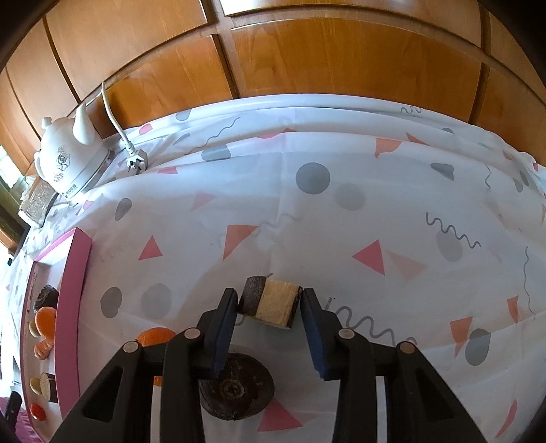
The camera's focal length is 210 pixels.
Query: How far away from the viewer does point (383, 333) sit? [millimeters] Leave out the unit.
Result: 106
Query: What's the depth to the orange at (155, 335)? [millimeters] Leave out the unit.
Result: 101
Query: Estimate the camera's range to the dark round fruit at (236, 391). [millimeters] Leave out the unit.
Result: 86
Query: What's the depth to point (379, 113)? [millimeters] Leave out the unit.
Result: 208
